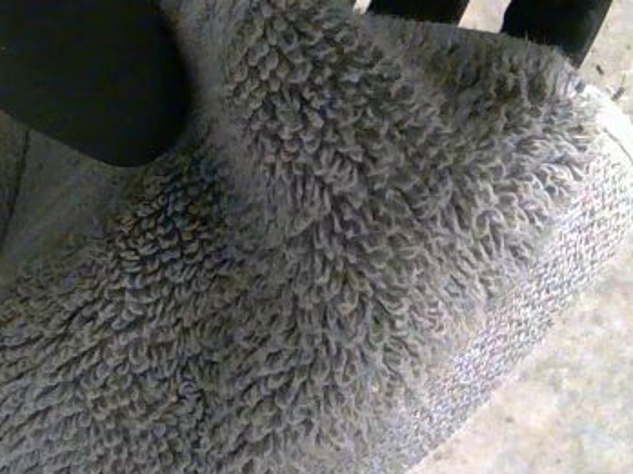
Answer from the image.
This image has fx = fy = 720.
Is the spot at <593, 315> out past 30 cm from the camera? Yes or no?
yes

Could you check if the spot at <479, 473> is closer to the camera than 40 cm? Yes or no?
no

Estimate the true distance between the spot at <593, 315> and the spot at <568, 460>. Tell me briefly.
Estimated: 13 cm.

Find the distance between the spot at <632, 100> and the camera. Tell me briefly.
64 cm, roughly.

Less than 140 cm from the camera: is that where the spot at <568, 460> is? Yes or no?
yes

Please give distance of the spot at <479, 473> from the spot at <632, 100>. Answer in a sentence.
The distance is about 36 cm.

